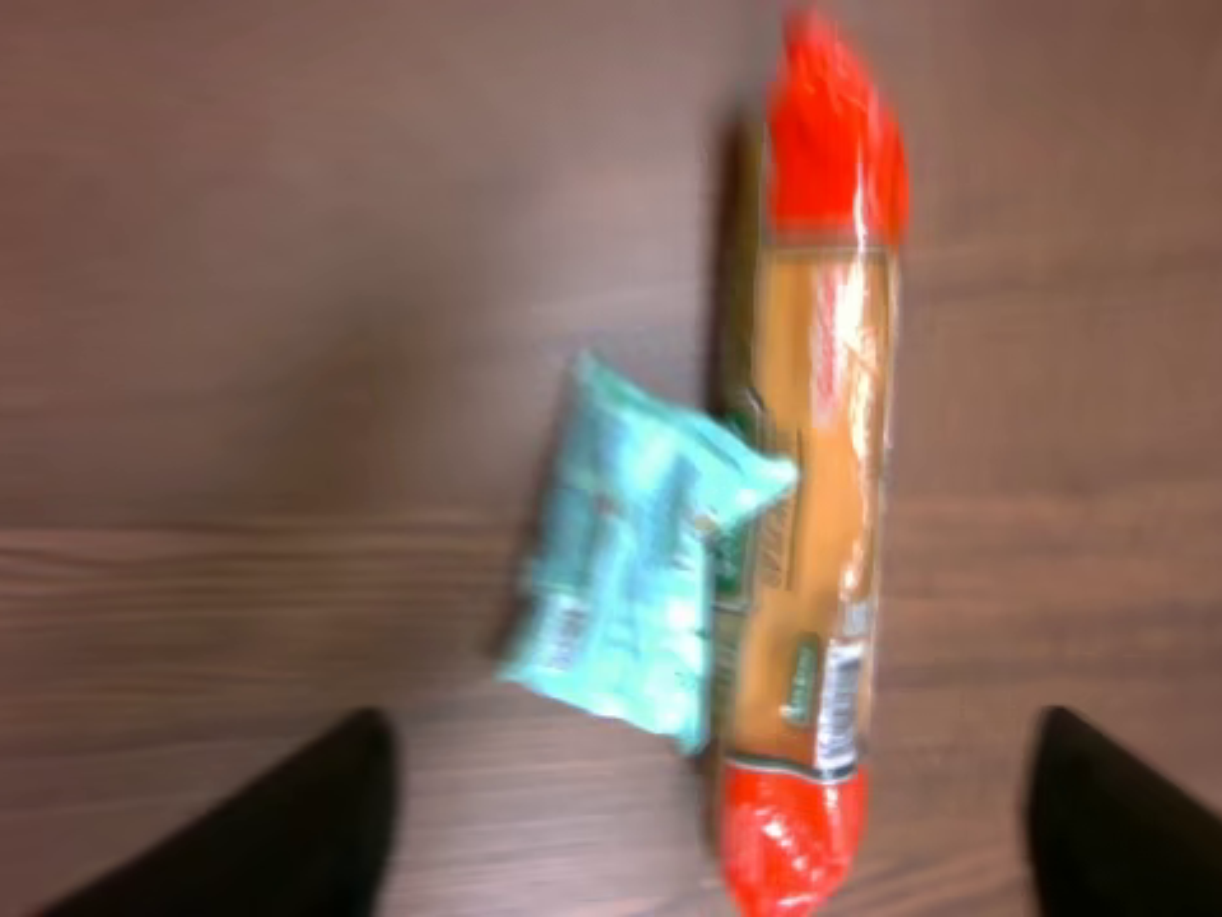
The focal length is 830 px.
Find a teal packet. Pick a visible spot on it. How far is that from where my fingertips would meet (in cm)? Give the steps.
Where the fingertips would meet: at (689, 754), depth ~ 9.5 cm
Teal packet: at (663, 482), depth ~ 30.2 cm
Forward = object depth - fingertip depth = 30.2 - 9.5 = 20.7 cm
Right of the fingertips ~ -1.2 cm
Down from the fingertips ~ -2.6 cm
Distance = sqrt(forward**2 + right**2 + down**2) = sqrt(20.7**2 + (-1.2)**2 + (-2.6)**2) = 20.9 cm
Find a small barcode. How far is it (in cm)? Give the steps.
Pixel: (843, 661)
Edges: (835, 768), (842, 646)
Size in the image = sqrt((842 - 835)**2 + (768 - 646)**2) = 122 px
Real size ~ 4.4 cm
Distance = focal length * real size / size in the image = 830 * 4.4 / 122 = 29.9 cm
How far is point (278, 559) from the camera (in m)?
0.31
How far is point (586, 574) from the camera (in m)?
0.31
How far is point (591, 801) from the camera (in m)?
0.34
